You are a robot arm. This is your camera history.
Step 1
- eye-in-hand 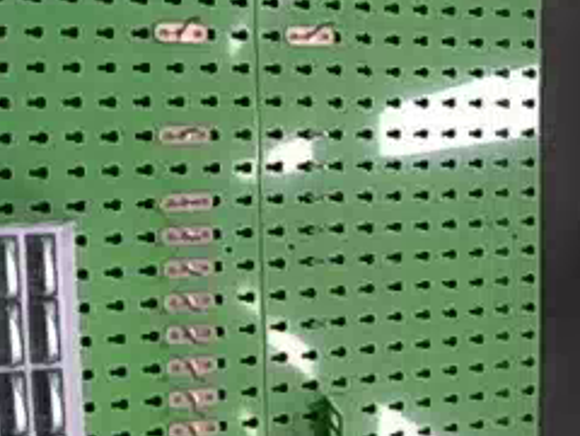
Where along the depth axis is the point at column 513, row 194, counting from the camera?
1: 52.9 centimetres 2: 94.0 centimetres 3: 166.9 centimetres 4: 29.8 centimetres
2
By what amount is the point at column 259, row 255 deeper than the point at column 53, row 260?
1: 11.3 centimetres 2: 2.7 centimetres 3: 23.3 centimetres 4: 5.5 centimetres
3
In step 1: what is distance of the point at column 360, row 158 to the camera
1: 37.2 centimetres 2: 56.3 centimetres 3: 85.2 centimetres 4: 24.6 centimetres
3
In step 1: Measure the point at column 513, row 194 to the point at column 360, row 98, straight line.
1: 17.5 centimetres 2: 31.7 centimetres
2
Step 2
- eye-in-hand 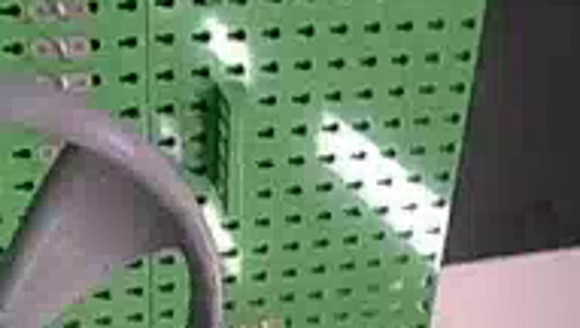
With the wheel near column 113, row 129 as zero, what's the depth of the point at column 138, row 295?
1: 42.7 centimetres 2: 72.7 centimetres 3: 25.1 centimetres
2
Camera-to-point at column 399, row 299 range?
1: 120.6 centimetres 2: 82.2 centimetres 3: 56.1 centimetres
1
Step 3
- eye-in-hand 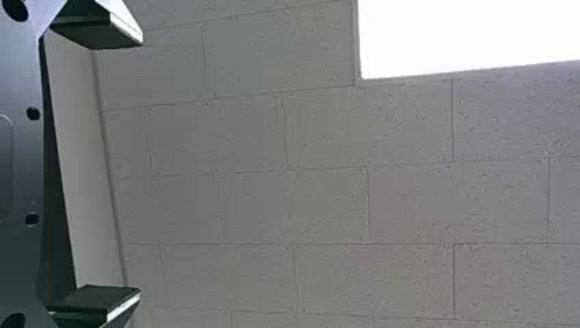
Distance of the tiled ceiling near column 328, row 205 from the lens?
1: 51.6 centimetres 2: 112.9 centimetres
2
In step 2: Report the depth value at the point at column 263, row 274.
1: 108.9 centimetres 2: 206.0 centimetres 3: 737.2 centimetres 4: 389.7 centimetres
1
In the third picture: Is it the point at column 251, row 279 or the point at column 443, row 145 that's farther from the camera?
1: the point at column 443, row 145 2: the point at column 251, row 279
2
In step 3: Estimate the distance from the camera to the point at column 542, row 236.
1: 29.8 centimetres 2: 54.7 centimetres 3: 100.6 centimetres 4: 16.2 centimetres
3
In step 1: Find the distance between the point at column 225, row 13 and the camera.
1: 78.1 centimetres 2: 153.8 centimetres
1
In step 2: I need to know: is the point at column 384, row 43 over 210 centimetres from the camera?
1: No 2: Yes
1
